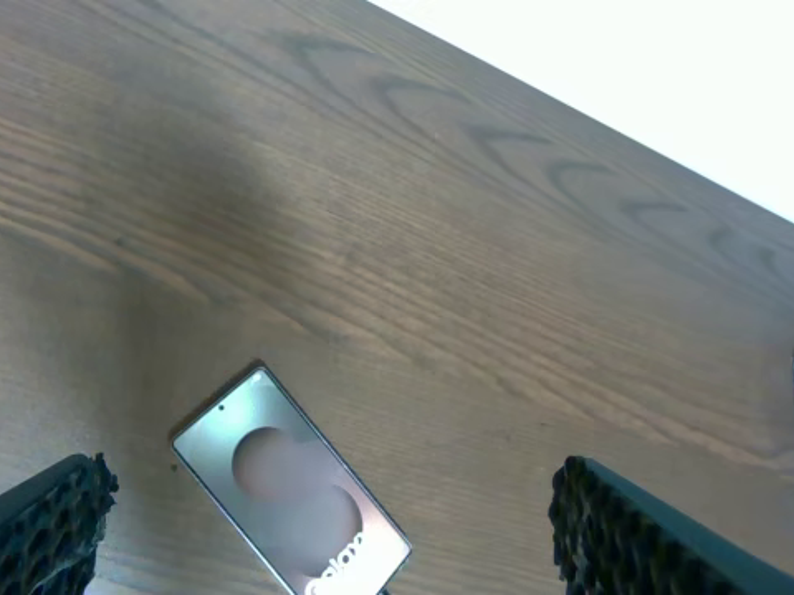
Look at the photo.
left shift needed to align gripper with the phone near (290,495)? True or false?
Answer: True.
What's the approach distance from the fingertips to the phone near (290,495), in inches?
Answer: 7.3
